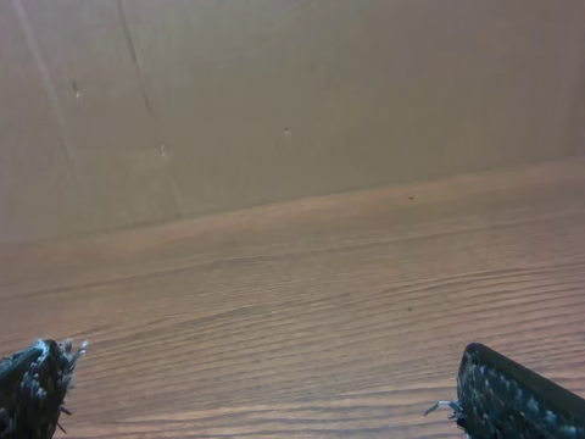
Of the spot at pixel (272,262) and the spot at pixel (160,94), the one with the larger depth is the spot at pixel (160,94).
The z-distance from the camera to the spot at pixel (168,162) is 23.8 inches.
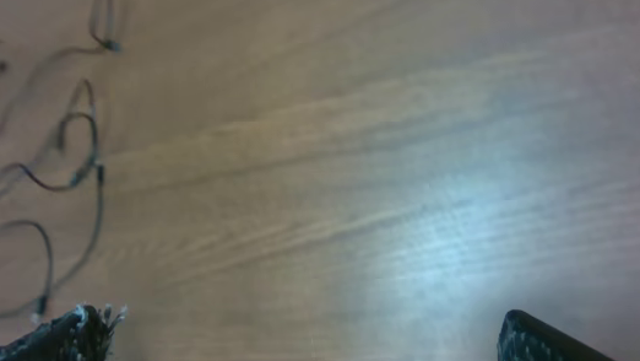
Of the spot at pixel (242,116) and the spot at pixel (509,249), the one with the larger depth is the spot at pixel (242,116).
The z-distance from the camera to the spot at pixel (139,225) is 24.0 inches.
